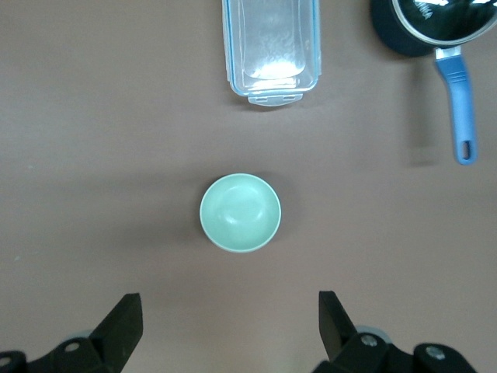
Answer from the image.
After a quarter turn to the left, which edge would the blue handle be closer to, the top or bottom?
Top

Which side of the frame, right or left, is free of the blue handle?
Left

